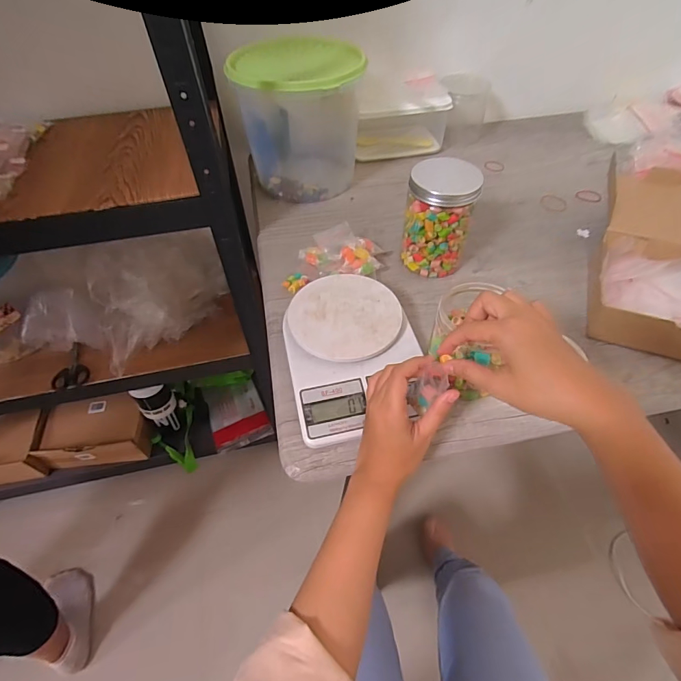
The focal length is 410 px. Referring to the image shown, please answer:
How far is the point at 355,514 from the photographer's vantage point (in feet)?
1.124

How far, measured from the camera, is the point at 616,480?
26.6 cm

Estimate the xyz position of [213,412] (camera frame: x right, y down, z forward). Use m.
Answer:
(-0.365, 0.206, 1.167)

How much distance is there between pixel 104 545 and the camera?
3.610 ft

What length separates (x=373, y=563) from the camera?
33.3 centimetres

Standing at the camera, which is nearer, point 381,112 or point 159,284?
point 381,112

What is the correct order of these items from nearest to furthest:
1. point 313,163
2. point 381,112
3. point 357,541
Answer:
point 357,541 → point 381,112 → point 313,163

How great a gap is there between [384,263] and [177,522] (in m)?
0.947

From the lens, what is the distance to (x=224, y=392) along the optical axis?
1.188 metres

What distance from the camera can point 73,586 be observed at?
3.326 feet

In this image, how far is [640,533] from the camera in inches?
10.61

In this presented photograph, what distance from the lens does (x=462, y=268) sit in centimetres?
58.3

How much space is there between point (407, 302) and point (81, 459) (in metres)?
0.952

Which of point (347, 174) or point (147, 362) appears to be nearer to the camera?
point (347, 174)

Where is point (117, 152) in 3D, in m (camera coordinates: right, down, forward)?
(-0.349, -0.295, 0.637)

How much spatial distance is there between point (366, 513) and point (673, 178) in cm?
66.9

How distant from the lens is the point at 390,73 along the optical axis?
710 millimetres

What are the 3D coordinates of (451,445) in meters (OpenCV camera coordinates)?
(0.114, 0.107, 0.415)

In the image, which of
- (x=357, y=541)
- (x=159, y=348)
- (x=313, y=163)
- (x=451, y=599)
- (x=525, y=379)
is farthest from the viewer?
(x=159, y=348)

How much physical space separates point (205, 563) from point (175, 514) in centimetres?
18.1

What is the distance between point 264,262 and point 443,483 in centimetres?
82.1

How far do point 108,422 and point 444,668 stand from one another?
3.053 ft
